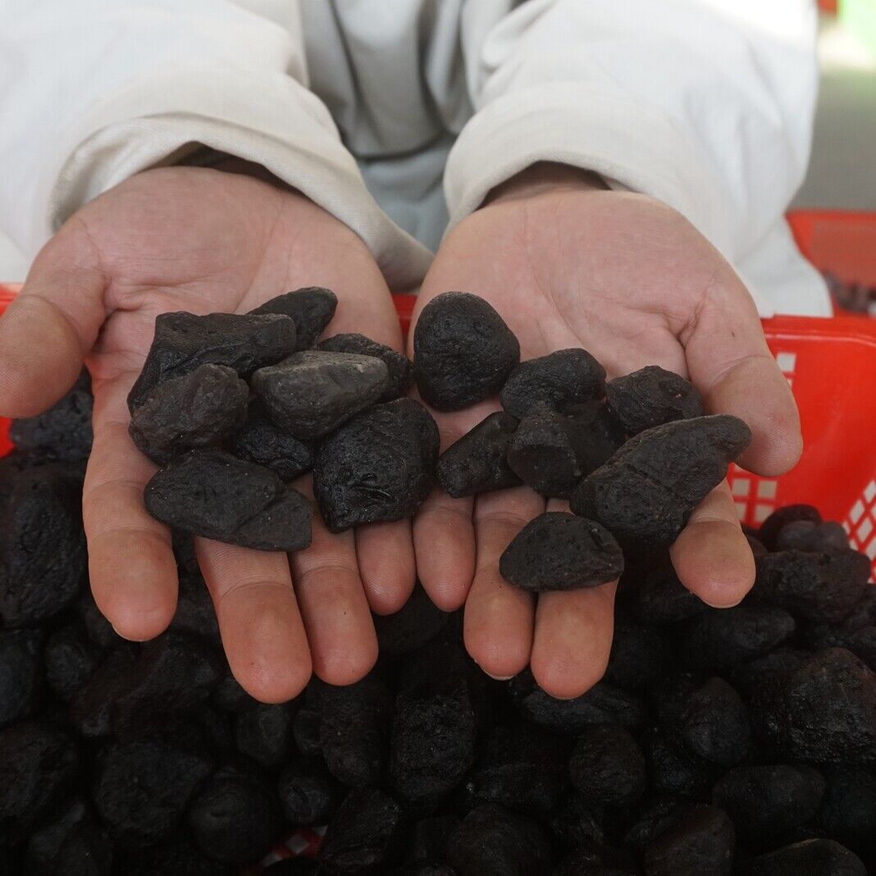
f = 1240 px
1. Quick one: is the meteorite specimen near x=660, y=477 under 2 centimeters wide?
Nope
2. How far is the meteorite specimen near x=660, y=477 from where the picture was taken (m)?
0.385 meters
